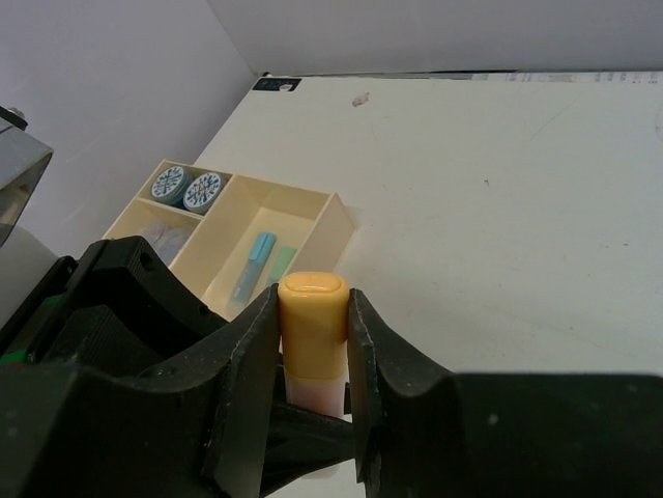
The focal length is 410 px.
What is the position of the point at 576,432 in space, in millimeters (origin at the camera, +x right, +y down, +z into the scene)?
(19, 14, 31)

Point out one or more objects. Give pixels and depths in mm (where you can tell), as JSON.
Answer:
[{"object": "green stick", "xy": [282, 265]}, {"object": "blue stick", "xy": [256, 258], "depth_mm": 519}]

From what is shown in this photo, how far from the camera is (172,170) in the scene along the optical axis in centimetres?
60.2

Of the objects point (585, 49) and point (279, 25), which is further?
point (279, 25)

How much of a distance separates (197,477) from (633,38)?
1.999ft

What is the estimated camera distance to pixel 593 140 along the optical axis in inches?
17.30

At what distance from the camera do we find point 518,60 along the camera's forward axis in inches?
21.67

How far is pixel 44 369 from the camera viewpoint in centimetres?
3.5

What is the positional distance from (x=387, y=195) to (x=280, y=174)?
0.612ft

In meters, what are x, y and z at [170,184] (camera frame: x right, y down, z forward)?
(-0.234, -0.103, 0.586)

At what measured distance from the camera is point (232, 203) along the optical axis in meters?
0.543

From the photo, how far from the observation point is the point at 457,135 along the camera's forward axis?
0.519 metres

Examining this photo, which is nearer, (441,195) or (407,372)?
(407,372)

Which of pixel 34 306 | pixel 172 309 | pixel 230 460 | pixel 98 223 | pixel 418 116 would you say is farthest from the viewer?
pixel 98 223

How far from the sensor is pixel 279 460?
6.38 inches

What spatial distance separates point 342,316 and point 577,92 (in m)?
0.500

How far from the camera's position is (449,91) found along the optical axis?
56.6cm

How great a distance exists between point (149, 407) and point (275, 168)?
60.7 centimetres
